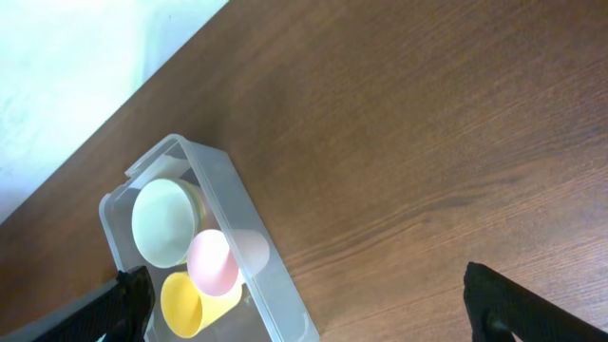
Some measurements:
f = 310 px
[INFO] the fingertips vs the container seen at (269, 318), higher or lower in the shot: Higher
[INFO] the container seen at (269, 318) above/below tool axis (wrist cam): 199 millimetres down
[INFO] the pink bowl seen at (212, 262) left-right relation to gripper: Left
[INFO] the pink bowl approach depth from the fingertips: 201 millimetres
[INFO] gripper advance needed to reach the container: 151 millimetres
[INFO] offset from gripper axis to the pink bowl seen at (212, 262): 102 millimetres left, 169 millimetres down
